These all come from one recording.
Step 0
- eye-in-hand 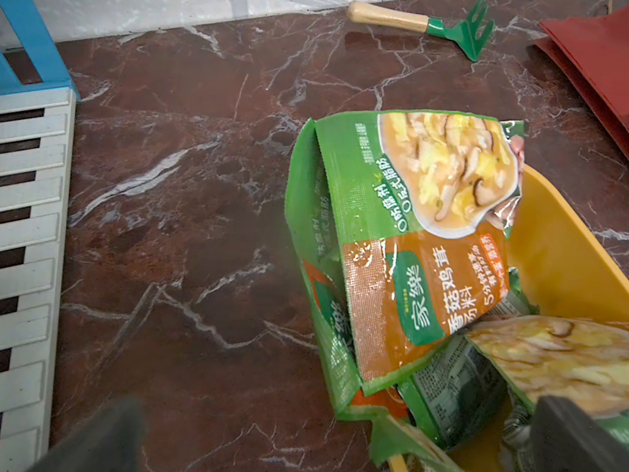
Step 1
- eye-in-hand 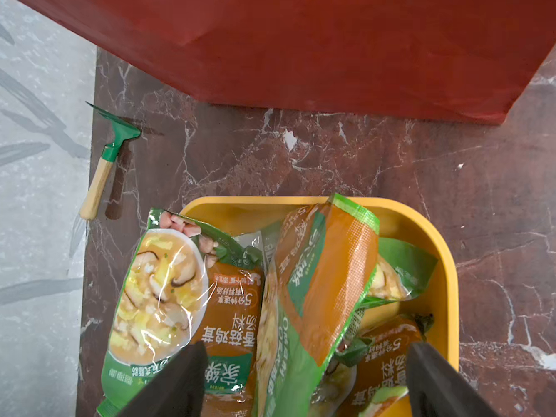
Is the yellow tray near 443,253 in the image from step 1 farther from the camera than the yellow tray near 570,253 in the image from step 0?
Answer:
No
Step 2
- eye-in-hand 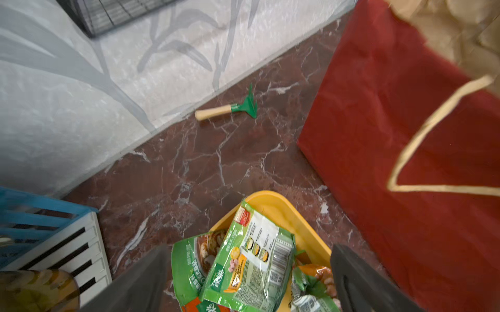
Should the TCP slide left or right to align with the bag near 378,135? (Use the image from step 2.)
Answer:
right
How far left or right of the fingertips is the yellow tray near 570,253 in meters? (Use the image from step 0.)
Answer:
0.148 to the right
